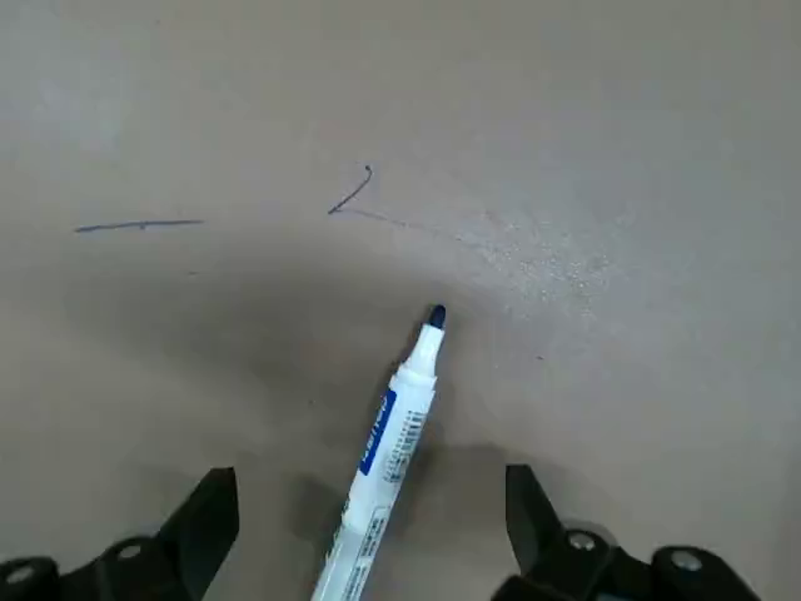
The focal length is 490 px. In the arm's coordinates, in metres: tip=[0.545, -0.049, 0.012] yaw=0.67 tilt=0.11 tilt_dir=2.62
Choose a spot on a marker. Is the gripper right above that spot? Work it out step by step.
Marker: pixel (387, 437)
Going straight down, the gripper lands at: (375, 472)
Gap right in the image ≈ 0.004 m
Gap up in the image ≈ 0.012 m
Image right, in the arm's axes = (cos(yaw), sin(yaw)) = (cos(0.67), sin(0.67)) = (0.784, 0.621)
Image up, in the arm's axes = (-sin(yaw), cos(yaw)) = (-0.621, 0.784)
Move = gap right · image right + gap up · image up = 0.004 · (0.784, 0.621) + 0.012 · (-0.621, 0.784) = (-0.004, 0.012) m
New position = tip + move = (0.545, -0.049) + (-0.004, 0.012) = (0.541, -0.037) m
Distance to move = √((-0.004)² + 0.012²) = 0.013 m
Lined up (within 0.02 m)? 0.013 < 0.02, so yes
